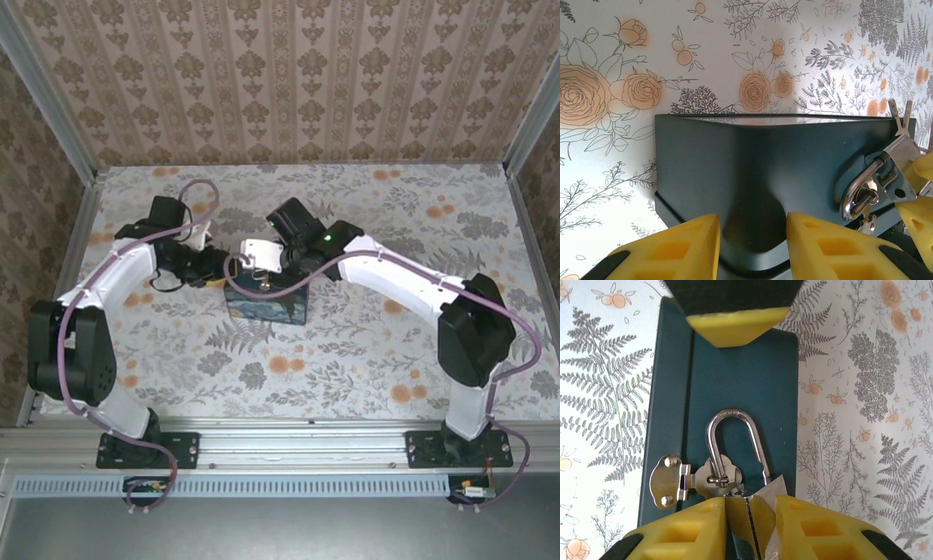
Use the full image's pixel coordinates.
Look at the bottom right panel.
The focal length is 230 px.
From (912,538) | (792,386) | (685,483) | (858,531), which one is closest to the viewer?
(858,531)

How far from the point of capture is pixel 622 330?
213 mm

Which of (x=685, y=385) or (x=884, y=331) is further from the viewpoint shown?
(x=884, y=331)

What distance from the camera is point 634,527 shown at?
0.204 meters

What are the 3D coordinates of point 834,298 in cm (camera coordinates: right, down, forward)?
(11.2, -15.8, 29.4)

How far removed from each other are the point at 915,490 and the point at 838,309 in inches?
10.64

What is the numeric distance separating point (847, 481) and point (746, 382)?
22.8cm

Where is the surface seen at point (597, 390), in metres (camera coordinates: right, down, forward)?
(-0.136, -0.027, 0.203)

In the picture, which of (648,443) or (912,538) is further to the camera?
(912,538)

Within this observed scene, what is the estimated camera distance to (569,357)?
198 millimetres

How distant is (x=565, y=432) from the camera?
0.193 m

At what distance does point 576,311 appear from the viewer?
202 mm

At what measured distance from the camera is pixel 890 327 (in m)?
0.323

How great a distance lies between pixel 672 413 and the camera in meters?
0.103

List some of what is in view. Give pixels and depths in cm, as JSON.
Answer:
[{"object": "silver hasp", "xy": [673, 481], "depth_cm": 9.8}]

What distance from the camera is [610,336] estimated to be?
0.686 feet

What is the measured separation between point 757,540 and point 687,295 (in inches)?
3.41

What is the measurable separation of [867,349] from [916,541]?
0.271 metres
